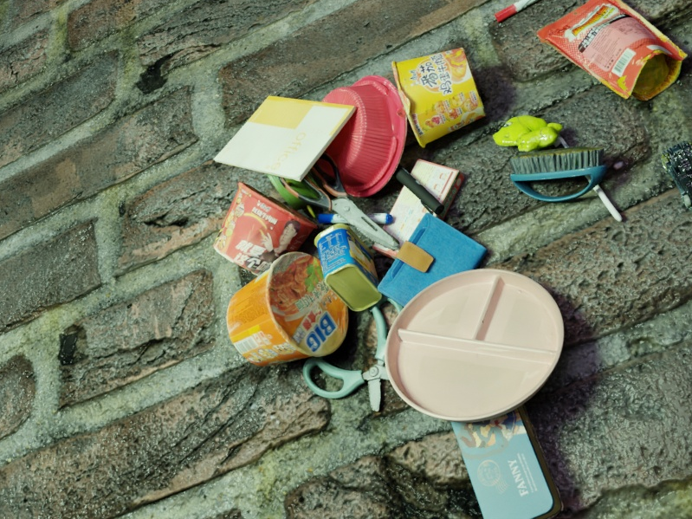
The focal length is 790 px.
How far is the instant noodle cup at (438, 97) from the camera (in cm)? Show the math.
Opposite edges: (394, 61), (425, 147)
Actual size ≈ 13.8 cm
Size in pixels = √((425 − 394)² + (147 − 61)²) = 91 px
Distance = focal length × actual size / size in pixels = 790 × 13.8 / 91 = 119.8 cm
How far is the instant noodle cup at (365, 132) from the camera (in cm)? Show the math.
Opposite edges: (367, 75), (367, 197)
Actual size ≈ 18.7 cm
Size in pixels = 197 − 75 = 122 px
Distance = focal length × actual size / size in pixels = 790 × 18.7 / 122 = 121.1 cm
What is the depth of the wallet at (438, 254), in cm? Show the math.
Opposite edges: (456, 229), (398, 307)
Actual size ≈ 13.6 cm
Size in pixels = √((456 − 398)² + (307 − 229)²) = 97 px
Distance = focal length × actual size / size in pixels = 790 × 13.6 / 97 = 110.8 cm
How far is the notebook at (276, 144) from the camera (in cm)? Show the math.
Opposite edges: (214, 159), (354, 108)
Actual size ≈ 22.5 cm
Size in pixels = √((354 − 214)² + (159 − 108)²) = 149 px
Distance = focal length × actual size / size in pixels = 790 × 22.5 / 149 = 119.3 cm
